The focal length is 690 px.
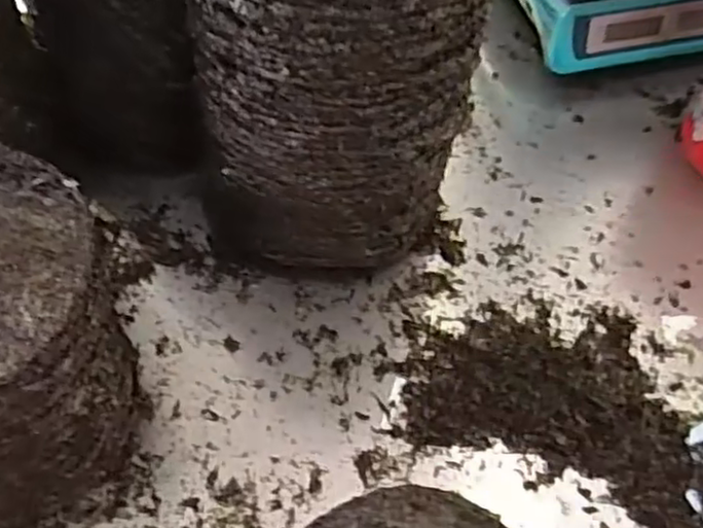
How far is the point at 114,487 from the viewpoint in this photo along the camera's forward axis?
47.5cm

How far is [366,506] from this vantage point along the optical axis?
46.6 cm

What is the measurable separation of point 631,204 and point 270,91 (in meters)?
0.378

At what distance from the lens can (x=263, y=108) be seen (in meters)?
0.457

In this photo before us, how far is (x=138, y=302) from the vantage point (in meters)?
0.571

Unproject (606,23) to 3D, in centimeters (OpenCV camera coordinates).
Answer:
(24.2, -22.8, 70.5)

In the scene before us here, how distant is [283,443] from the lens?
0.503 metres

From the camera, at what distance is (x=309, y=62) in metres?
0.425

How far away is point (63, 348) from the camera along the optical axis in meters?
0.368

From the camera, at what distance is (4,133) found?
494mm

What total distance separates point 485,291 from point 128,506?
1.090 feet

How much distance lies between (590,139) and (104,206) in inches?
18.55

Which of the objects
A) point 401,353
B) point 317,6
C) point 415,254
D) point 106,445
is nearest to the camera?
point 317,6

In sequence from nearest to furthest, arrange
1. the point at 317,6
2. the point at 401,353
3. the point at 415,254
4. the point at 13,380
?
the point at 13,380
the point at 317,6
the point at 401,353
the point at 415,254

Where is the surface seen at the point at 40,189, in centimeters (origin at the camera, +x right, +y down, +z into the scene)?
(-19.3, -4.4, 41.8)

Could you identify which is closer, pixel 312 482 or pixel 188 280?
pixel 312 482

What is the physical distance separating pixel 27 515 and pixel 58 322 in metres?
0.169

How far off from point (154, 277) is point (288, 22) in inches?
10.67

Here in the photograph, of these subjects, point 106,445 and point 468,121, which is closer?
point 106,445

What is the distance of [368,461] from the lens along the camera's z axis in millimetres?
498

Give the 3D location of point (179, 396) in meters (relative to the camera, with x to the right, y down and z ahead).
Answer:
(-0.136, 0.105, 0.522)

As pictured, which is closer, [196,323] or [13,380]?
[13,380]

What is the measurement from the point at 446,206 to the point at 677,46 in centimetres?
31.9
